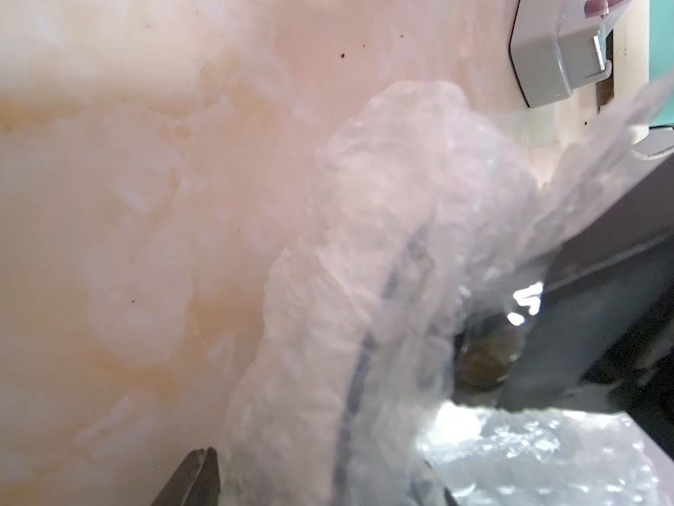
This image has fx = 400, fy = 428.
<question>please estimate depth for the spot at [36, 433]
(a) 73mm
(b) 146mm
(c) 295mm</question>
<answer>(a) 73mm</answer>
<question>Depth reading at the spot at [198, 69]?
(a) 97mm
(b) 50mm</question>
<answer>(a) 97mm</answer>
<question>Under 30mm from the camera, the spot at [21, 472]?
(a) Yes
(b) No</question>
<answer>(b) No</answer>
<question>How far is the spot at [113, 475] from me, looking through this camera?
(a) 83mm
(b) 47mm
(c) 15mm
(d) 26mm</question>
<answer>(a) 83mm</answer>
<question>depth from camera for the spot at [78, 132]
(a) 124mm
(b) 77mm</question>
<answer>(b) 77mm</answer>
